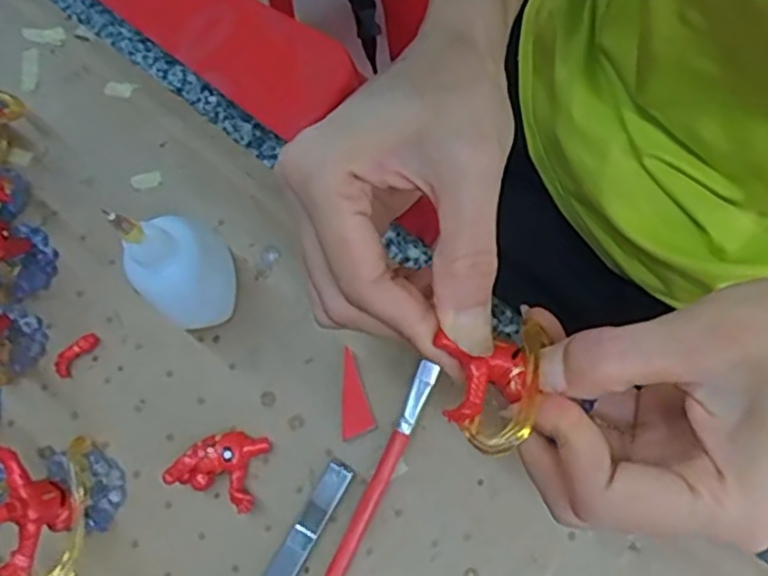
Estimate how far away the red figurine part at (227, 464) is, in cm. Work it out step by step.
Edge pixels: (163, 471), (254, 506)
Actual span: about 4.2 cm
Span in pixels = sqrt((254 - 163)^2 + (506 - 471)^2) = 97 px
Focal length: about 700 px
Depth = focal length * actual span / span in pixels = 700 * 4.2 / 97 = 30.3 cm
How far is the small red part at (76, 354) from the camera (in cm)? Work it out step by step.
Edge pixels: (94, 333), (56, 374)
Actual span: about 2.6 cm
Span in pixels = sqrt((94 - 56)^2 + (374 - 333)^2) = 56 px
Depth = focal length * actual span / span in pixels = 700 * 2.6 / 56 = 32.5 cm
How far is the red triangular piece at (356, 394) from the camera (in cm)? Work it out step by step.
Edge pixels: (346, 346), (350, 440)
Actual span: about 4.3 cm
Span in pixels = sqrt((350 - 346)^2 + (440 - 346)^2) = 94 px
Depth = focal length * actual span / span in pixels = 700 * 4.3 / 94 = 32.0 cm
